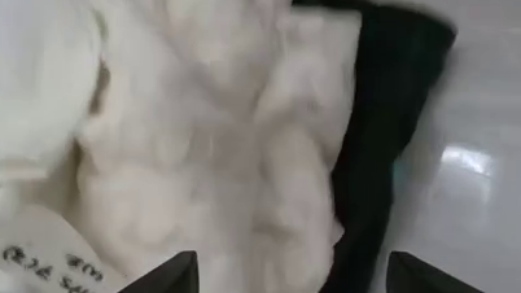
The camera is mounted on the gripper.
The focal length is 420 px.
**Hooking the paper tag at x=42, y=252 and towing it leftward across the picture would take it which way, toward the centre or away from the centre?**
away from the centre

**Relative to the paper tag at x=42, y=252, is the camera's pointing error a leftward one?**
no

